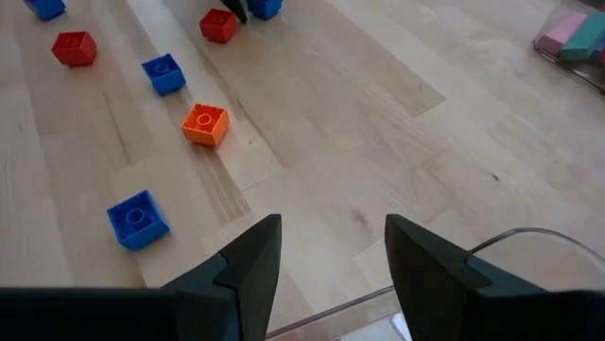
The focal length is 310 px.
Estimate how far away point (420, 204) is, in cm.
26.1
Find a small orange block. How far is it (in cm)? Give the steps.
Pixel: (204, 126)
Endpoints: (184, 120), (226, 129)
Size in the image = sqrt((226 - 184)^2 + (129 - 120)^2) = 43 px
Real size: about 3.8 cm
Distance from the camera = focal length * real size / size in the image = 310 * 3.8 / 43 = 27.4 cm
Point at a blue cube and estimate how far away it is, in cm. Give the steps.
Pixel: (163, 70)
Endpoints: (156, 58), (172, 90)
Size in the image = sqrt((172 - 156)^2 + (90 - 58)^2) = 36 px
Real size: about 3.9 cm
Distance from the camera = focal length * real size / size in the image = 310 * 3.9 / 36 = 33.6 cm
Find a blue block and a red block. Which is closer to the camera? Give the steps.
Blue block: at (139, 225), depth: about 22.8 cm
Red block: at (74, 46), depth: about 33.8 cm
Compare the depths: 22.8 < 33.8
Closer to the camera: blue block
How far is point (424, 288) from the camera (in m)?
0.076
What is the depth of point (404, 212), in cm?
25.6
